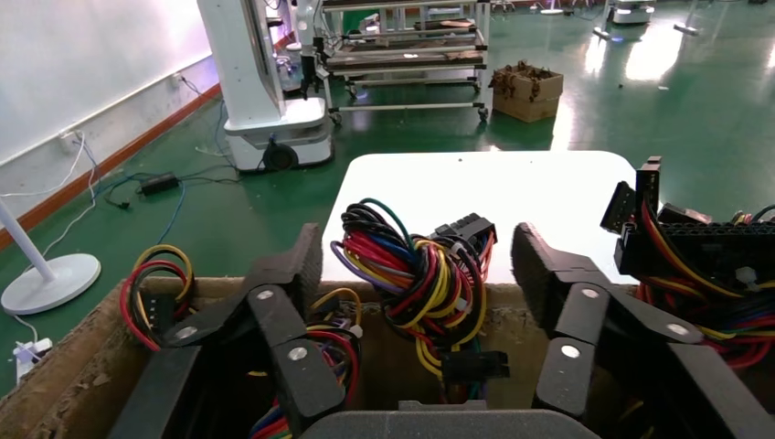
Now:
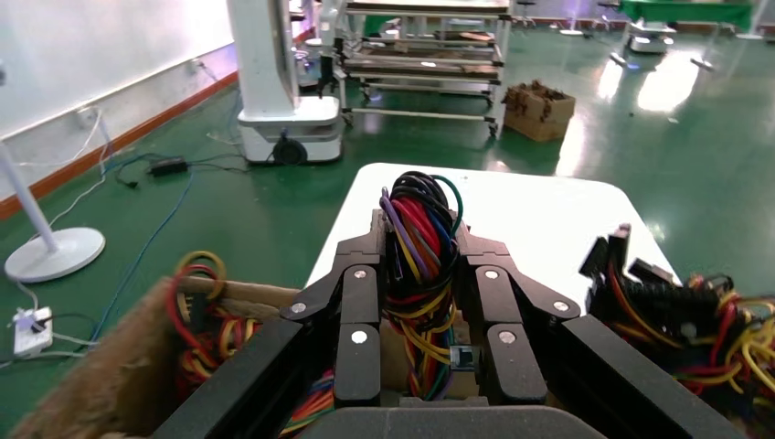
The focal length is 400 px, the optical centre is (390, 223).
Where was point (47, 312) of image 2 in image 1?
[47, 343]
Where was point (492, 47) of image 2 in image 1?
[473, 32]
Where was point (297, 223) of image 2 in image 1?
[294, 228]
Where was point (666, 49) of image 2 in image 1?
[649, 19]
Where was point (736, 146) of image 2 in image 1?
[729, 107]
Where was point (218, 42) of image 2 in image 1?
[198, 54]
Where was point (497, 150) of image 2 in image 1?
[489, 135]
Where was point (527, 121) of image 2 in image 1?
[517, 102]
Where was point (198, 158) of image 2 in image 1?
[188, 173]
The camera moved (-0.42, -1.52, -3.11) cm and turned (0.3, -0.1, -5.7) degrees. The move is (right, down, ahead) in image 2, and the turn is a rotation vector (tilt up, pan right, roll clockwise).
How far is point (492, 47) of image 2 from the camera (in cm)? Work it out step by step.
Match in image 1: (473, 32)
Lens distortion: small
With the camera's turn undone = (473, 32) rotated by (-0.3, 0.1, 5.7) degrees = (492, 44)
Disparity in y = 44 − 47 = -3 px, too small to triangulate
Depth ≈ 308.1 cm
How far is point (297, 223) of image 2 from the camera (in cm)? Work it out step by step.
Match in image 1: (294, 228)
Lens distortion: small
With the camera's turn undone = (294, 228) rotated by (-0.3, 0.1, 5.7) degrees = (295, 221)
Disparity in x = 295 − 297 = -2 px, too small to triangulate
Depth ≈ 202.4 cm
